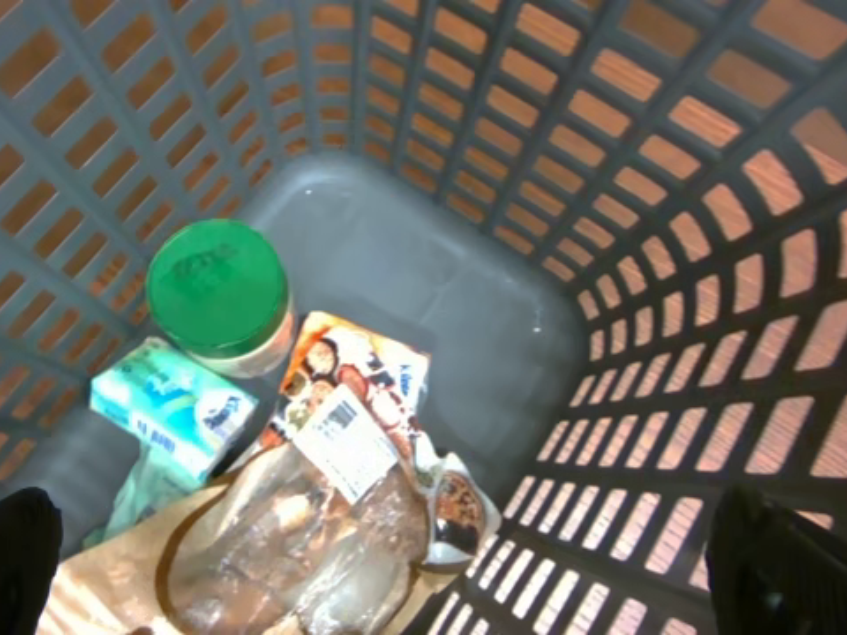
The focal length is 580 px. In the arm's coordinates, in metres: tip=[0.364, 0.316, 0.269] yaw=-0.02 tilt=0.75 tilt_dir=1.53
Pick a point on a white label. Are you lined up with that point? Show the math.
White label: at (344, 443)
Spot straight below the gripper: (351, 502)
Gap right in the picture ≈ -0.004 m
Gap up in the picture ≈ 0.029 m
Picture right, in the arm's axes = (cos(yaw), sin(yaw)) = (cos(-0.02), sin(-0.02)) = (1.000, -0.020)
Picture up, in the arm's axes = (-sin(yaw), cos(yaw)) = (0.020, 1.000)
Move = gap right × picture right + gap up × picture up = -0.004 × (1.000, -0.020) + 0.029 × (0.020, 1.000) = (-0.003, 0.029) m
Target = tip + move = (0.364, 0.316) + (-0.003, 0.029) = (0.361, 0.345) m
Distance to move = √((-0.003)² + 0.029²) = 0.029 m
Lined up (within 0.02 m)? 0.029 ≥ 0.02, so no
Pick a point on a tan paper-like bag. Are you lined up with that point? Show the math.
Tan paper-like bag: at (108, 584)
Spot straight below the gripper: (351, 502)
Gap right in the picture ≈ -0.111 m
Gap up in the picture ≈ -0.037 m
Picture right, in the arm's axes = (cos(yaw), sin(yaw)) = (cos(-0.02), sin(-0.02)) = (1.000, -0.020)
Picture up, in the arm's axes = (-sin(yaw), cos(yaw)) = (0.020, 1.000)
Move = gap right × picture right + gap up × picture up = -0.111 × (1.000, -0.020) + (-0.037) × (0.020, 1.000) = (-0.112, -0.035) m
Target = tip + move = (0.364, 0.316) + (-0.112, -0.035) = (0.252, 0.281) m
Distance to move = √((-0.112)² + (-0.035)²) = 0.117 m
Lined up (within 0.02 m)? 0.117 ≥ 0.02, so no
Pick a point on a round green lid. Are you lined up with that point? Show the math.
Round green lid: at (214, 276)
Spot straight below the gripper: (351, 502)
Gap right in the picture ≈ -0.068 m
Gap up in the picture ≈ 0.105 m
Picture right, in the arm's axes = (cos(yaw), sin(yaw)) = (cos(-0.02), sin(-0.02)) = (1.000, -0.020)
Picture up, in the arm's axes = (-sin(yaw), cos(yaw)) = (0.020, 1.000)
Move = gap right × picture right + gap up × picture up = -0.068 × (1.000, -0.020) + 0.105 × (0.020, 1.000) = (-0.066, 0.106) m
Target = tip + move = (0.364, 0.316) + (-0.066, 0.106) = (0.298, 0.422) m
Distance to move = √((-0.066)² + 0.106²) = 0.125 m
Lined up (within 0.02 m)? 0.125 ≥ 0.02, so no
